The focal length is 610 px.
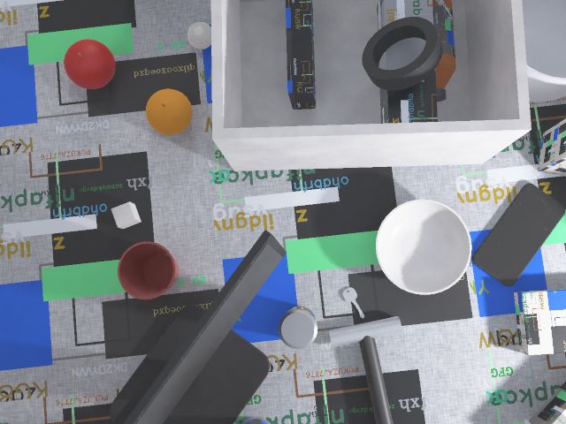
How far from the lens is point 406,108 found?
0.860 metres

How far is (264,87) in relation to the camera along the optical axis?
3.277 feet

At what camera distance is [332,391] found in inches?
37.01

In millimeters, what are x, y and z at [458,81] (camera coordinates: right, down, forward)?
(286, -213, 985)

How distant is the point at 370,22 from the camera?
1.004 meters

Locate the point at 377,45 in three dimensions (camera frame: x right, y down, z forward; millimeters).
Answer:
(131, -231, 841)

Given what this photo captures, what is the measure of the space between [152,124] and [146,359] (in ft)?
1.195

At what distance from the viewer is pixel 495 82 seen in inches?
33.33

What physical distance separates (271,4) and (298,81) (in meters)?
0.194

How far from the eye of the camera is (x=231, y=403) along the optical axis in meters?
0.936

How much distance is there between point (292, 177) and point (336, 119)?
0.392ft

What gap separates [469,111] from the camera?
978 mm

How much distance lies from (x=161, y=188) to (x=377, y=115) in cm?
37.0

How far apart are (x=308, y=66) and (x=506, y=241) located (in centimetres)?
41.1

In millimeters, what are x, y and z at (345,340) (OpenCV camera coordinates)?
(95, 196, 924)

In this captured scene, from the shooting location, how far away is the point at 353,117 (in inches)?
38.82

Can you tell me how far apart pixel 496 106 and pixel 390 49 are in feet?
0.556

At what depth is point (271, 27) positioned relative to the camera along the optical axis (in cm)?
101.0
